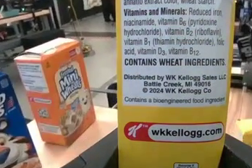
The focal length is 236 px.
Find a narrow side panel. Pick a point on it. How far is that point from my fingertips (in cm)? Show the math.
Where the fingertips would meet: pixel (169, 138), depth ≈ 11.0 cm
Narrow side panel: pixel (176, 132), depth ≈ 7.7 cm
Ahead = object depth - fingertip depth = 7.7 - 11.0 = -3.3 cm
Right of the fingertips ≈ -0.1 cm
Down from the fingertips ≈ -0.8 cm
Distance = sqrt(ahead^2 + right^2 + down^2) = sqrt((-3.3)^2 + (-0.1)^2 + (-0.8)^2) = 3.4 cm
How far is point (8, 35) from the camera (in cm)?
348.2
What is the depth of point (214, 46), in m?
0.074
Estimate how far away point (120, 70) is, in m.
0.077
